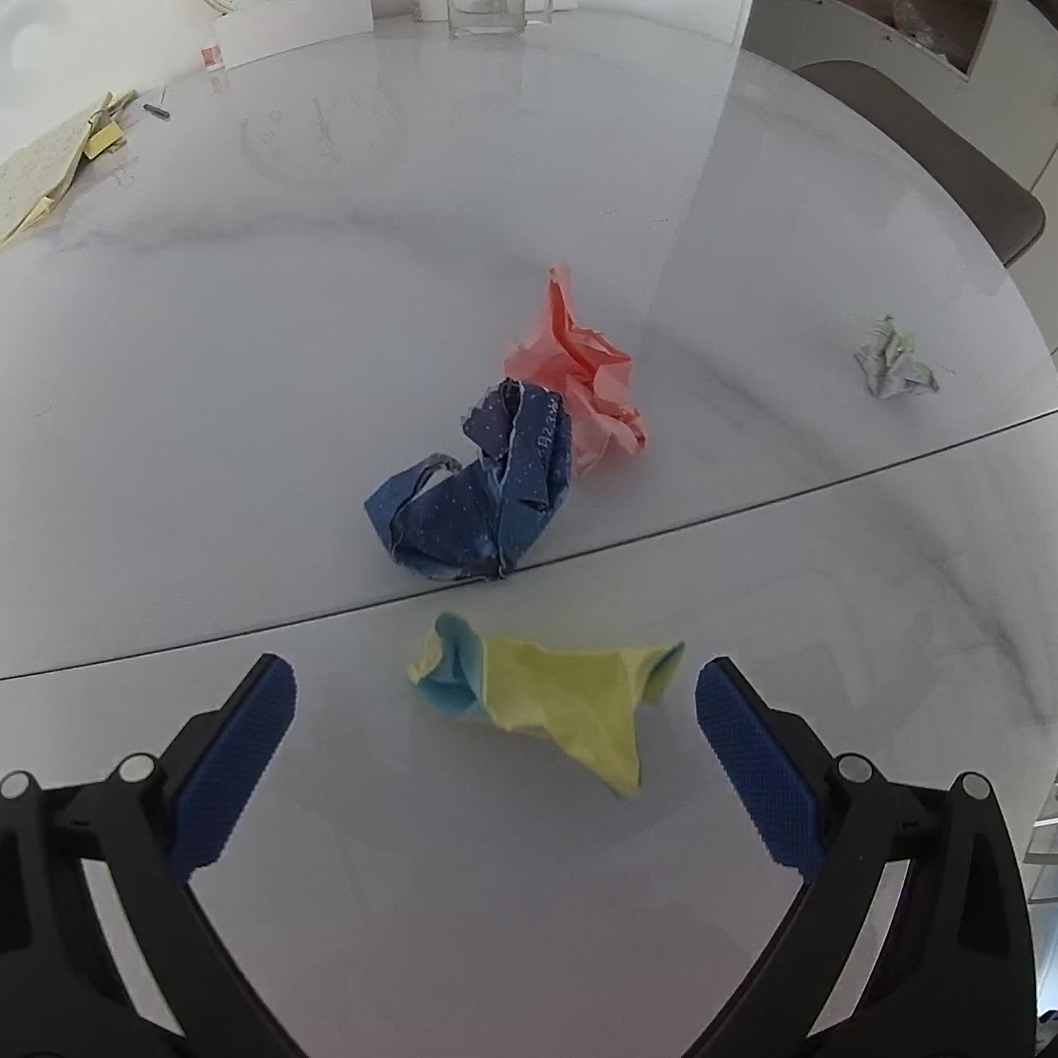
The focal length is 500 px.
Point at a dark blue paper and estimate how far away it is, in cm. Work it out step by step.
Position in the image: (465, 526)
Endpoints: (403, 566), (569, 421)
Apparent size = sqrt((569 - 403)^2 + (566 - 421)^2) = 220 px
Physical size ≈ 4.9 cm
Distance = focal length * physical size / apparent size = 500 * 4.9 / 220 = 11.1 cm
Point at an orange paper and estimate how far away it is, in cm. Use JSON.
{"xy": [565, 358], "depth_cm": 12.9}
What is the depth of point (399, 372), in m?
0.144
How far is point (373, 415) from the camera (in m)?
0.139
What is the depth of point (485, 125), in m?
0.210
